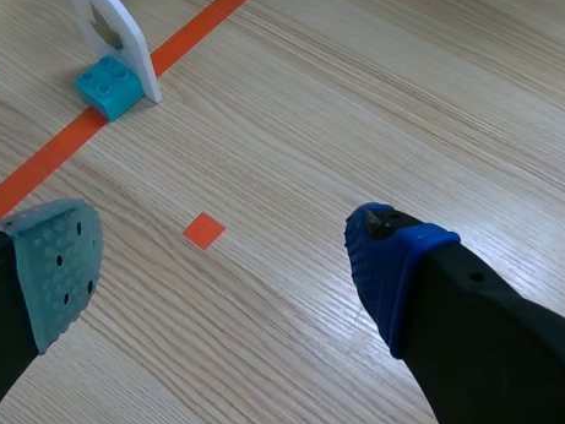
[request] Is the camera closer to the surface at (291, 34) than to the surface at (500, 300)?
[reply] No
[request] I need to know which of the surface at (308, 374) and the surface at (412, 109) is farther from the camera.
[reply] The surface at (412, 109)
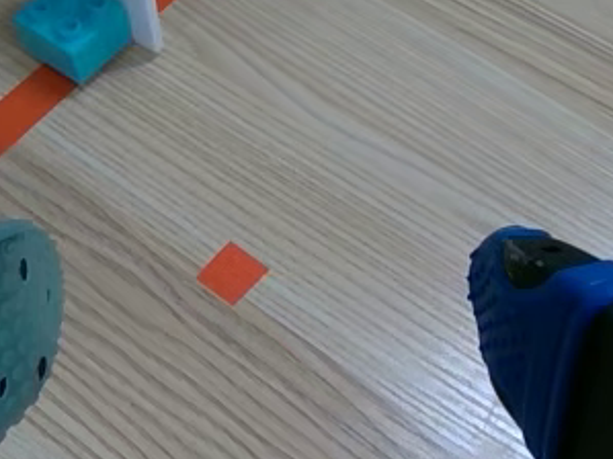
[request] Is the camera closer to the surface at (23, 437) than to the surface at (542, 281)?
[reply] No
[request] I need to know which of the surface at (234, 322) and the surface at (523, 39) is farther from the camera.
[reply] The surface at (523, 39)
